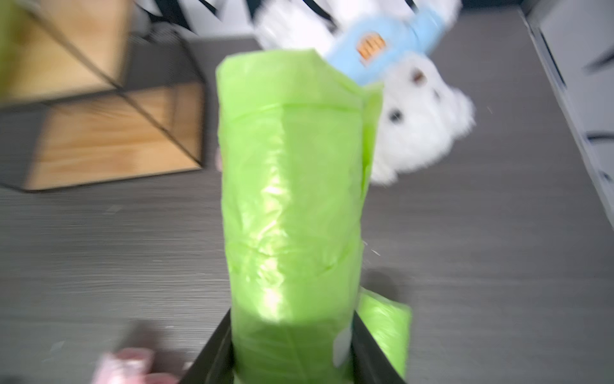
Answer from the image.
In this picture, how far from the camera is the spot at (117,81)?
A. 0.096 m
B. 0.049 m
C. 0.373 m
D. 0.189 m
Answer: D.
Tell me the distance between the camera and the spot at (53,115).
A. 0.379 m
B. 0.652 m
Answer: A.
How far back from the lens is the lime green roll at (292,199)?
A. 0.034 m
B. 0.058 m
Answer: B.
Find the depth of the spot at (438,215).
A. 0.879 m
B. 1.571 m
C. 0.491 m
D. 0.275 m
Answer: D.
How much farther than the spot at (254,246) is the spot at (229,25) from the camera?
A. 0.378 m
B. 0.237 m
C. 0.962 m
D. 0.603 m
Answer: A.
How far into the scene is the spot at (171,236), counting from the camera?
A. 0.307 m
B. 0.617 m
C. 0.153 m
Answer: A.
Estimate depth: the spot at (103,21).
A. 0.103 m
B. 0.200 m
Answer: B.
